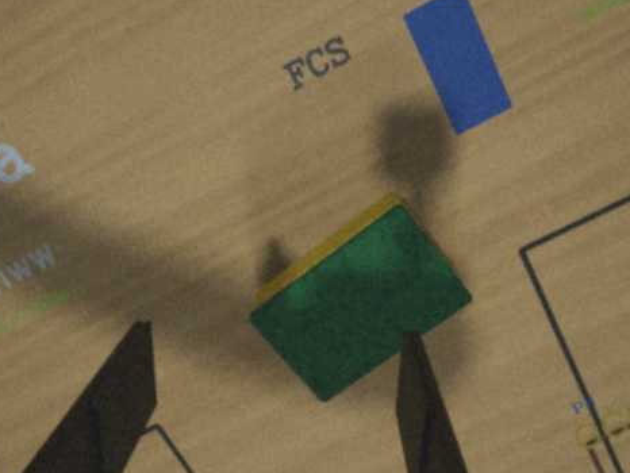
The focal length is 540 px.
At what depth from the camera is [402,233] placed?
0.787 ft

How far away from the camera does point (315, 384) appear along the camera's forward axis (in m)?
0.260

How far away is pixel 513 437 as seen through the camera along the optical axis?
1.014 ft

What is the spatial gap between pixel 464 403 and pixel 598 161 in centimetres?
14.8

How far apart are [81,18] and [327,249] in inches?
6.14

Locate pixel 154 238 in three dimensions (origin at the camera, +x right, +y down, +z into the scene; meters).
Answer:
(-0.083, 0.001, 0.281)

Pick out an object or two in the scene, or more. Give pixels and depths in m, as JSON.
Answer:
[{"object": "sponge", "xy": [357, 297], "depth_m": 0.248}]

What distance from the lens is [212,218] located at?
278 millimetres

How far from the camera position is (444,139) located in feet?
0.872

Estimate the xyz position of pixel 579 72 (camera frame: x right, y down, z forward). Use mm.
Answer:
(126, -78, 256)

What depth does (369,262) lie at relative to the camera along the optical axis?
244 mm

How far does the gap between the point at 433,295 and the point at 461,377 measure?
0.258 feet

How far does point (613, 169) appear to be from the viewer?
26.8 centimetres

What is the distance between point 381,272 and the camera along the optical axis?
24.5 cm

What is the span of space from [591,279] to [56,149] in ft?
0.924
